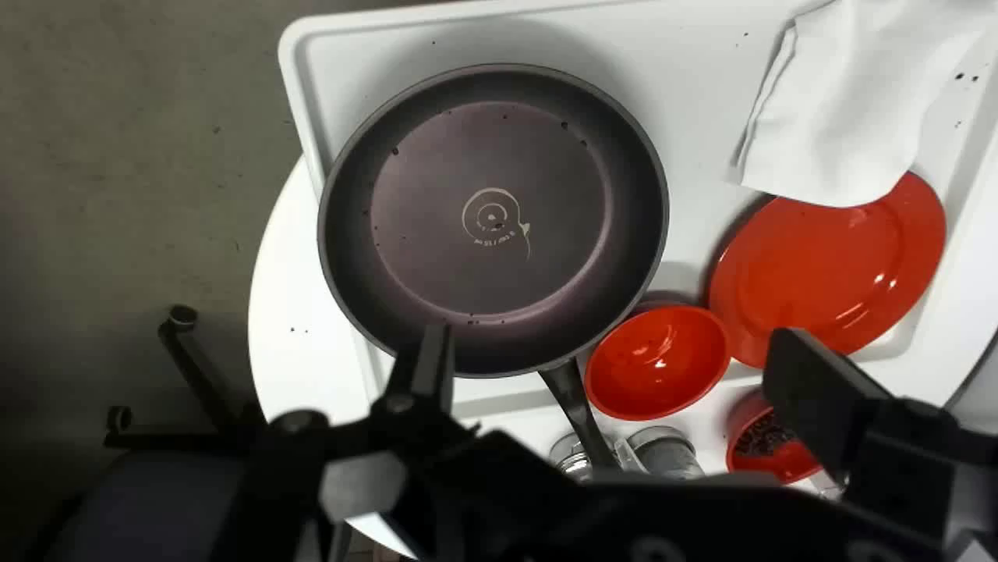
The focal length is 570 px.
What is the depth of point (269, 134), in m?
1.236
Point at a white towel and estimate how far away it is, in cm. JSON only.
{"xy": [850, 101], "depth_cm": 51.9}
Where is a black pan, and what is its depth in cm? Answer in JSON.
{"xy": [491, 226], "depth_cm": 56.4}
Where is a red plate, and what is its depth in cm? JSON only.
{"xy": [826, 269], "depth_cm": 64.2}
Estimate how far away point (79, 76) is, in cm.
111.6
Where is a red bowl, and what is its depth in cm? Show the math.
Pixel: (658, 362)
Edge pixels: (589, 397), (723, 330)
Size in the image = sqrt((723 - 589)^2 + (397 - 330)^2) = 150 px
Real size: about 16.1 cm
Depth = focal length * real size / size in the image = 570 * 16.1 / 150 = 61.2 cm
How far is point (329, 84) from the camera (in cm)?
48.4
